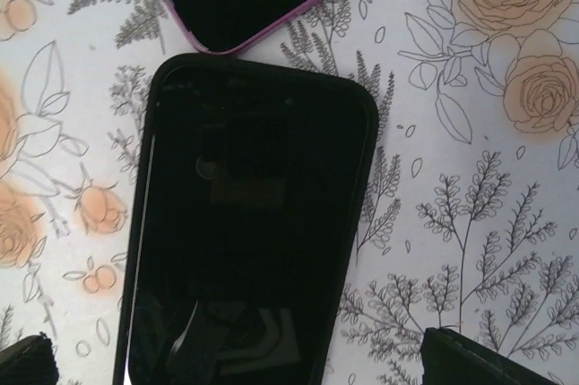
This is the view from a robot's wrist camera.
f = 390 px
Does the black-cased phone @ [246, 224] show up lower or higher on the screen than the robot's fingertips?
Higher

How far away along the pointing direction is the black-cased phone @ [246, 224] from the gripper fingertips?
Around 49mm

